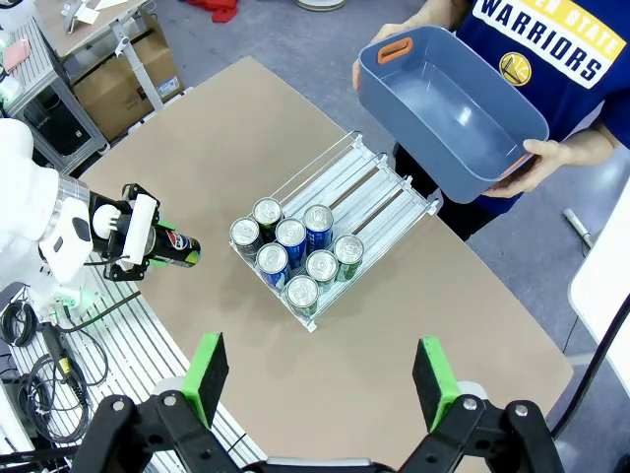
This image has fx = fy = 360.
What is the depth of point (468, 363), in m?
0.647
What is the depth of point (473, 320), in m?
0.675
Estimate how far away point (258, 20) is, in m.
2.166
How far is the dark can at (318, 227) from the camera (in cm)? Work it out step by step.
Actual size ≈ 4.1 cm
Edge pixels: (307, 229), (332, 226)
Size in pixels = √((332 − 307)² + (229 − 226)²) = 25 px
Depth = focal length × actual size ÷ size in pixels = 360 × 4.1 ÷ 25 = 59.0 cm
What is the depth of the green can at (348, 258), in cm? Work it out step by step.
Actual size ≈ 4.0 cm
Edge pixels: (337, 258), (361, 258)
Size in pixels = 361 − 337 = 24 px
Depth = focal length × actual size ÷ size in pixels = 360 × 4.0 ÷ 24 = 60.0 cm
